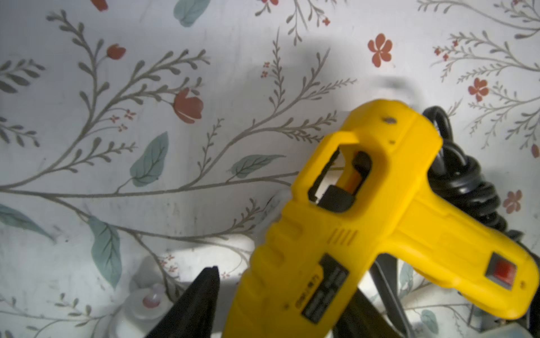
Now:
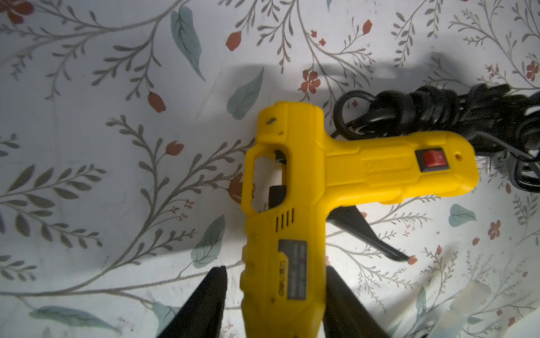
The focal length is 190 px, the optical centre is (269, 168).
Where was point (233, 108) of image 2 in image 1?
[181, 14]
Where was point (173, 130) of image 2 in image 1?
[114, 32]
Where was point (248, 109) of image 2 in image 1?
[197, 16]
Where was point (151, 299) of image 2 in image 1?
[87, 212]
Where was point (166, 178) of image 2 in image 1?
[106, 83]
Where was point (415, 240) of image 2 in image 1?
hidden
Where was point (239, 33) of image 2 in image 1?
out of view
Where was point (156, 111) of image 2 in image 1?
[98, 10]
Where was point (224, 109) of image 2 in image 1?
[171, 14]
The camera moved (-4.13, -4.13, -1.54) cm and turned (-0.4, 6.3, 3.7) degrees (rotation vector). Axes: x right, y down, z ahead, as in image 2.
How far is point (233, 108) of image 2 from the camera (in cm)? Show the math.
Match in image 1: (181, 14)
Lens distortion: small, but non-square pixels can throw off triangulation
Estimated depth ≈ 10.9 cm
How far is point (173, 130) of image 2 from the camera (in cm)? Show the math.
Match in image 1: (114, 32)
Lens distortion: small, but non-square pixels can throw off triangulation
Estimated depth ≈ 10.2 cm
